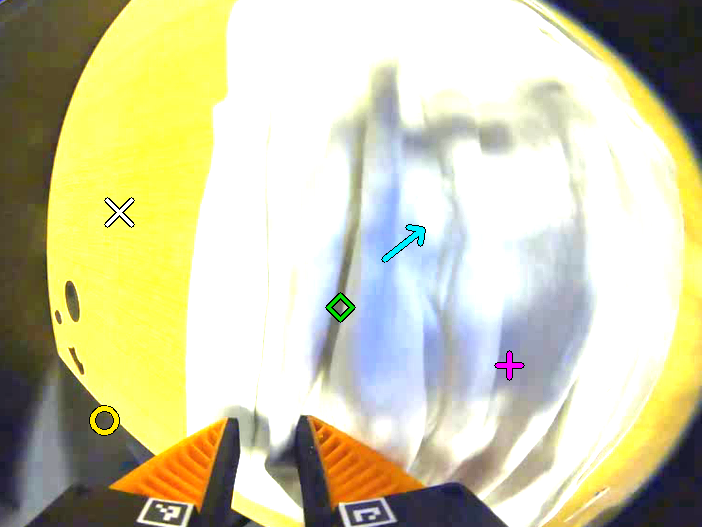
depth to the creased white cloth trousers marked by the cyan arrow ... 11.3 cm
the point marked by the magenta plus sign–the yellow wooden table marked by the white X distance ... 28.6 cm
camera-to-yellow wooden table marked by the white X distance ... 19.6 cm
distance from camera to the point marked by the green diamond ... 12.3 cm
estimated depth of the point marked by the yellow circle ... 33.7 cm
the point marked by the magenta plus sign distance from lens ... 10.4 cm
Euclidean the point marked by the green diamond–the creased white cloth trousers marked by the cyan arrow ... 4.8 cm
